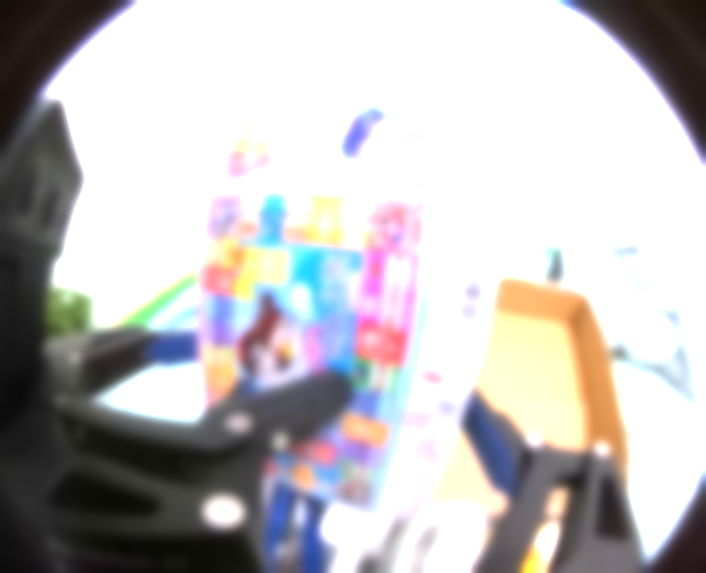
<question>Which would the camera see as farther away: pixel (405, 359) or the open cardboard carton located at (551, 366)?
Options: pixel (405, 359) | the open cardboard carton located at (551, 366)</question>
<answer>the open cardboard carton located at (551, 366)</answer>
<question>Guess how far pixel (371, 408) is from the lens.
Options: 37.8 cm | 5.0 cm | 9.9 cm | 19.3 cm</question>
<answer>9.9 cm</answer>
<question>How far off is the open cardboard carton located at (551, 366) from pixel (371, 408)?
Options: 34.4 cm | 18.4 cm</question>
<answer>34.4 cm</answer>
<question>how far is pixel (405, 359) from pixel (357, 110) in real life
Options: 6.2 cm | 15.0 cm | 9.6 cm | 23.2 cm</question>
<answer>9.6 cm</answer>
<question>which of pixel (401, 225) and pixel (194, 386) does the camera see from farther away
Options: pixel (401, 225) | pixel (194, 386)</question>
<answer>pixel (194, 386)</answer>
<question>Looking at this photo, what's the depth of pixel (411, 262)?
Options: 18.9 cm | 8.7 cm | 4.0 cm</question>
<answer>8.7 cm</answer>
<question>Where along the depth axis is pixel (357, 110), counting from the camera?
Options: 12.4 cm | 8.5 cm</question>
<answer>8.5 cm</answer>
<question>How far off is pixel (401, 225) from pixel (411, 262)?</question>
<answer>1.3 cm.</answer>
